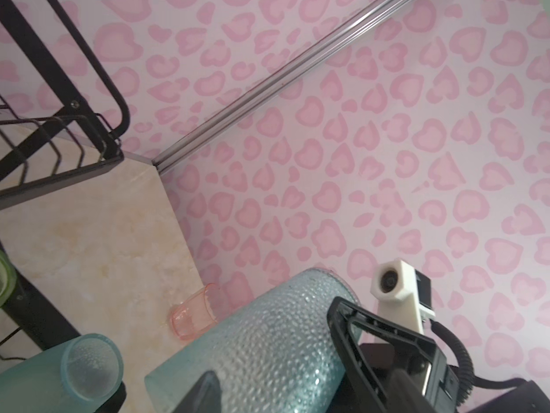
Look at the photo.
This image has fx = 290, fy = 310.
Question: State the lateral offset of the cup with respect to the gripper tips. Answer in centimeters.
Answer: 1.5 cm to the left

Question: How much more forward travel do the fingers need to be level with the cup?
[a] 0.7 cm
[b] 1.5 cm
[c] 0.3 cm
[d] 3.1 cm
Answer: d

